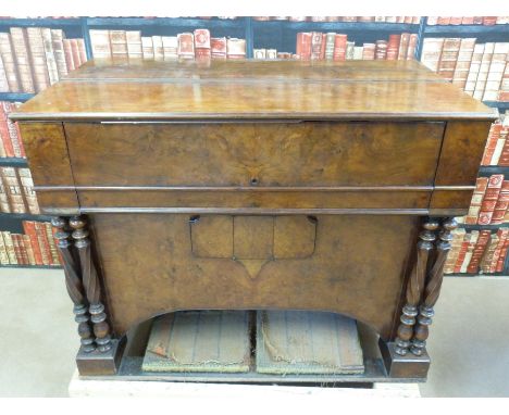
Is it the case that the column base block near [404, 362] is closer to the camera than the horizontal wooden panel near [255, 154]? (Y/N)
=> N.
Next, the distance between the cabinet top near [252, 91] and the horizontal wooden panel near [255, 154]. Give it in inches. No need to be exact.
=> Approx. 8 in.
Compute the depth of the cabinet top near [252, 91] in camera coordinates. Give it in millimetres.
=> Approx. 1875 mm.
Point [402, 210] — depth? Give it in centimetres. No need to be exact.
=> Approx. 183 cm.
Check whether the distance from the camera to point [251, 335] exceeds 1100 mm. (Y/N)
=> Y.
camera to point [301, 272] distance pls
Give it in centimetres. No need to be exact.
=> Approx. 196 cm.
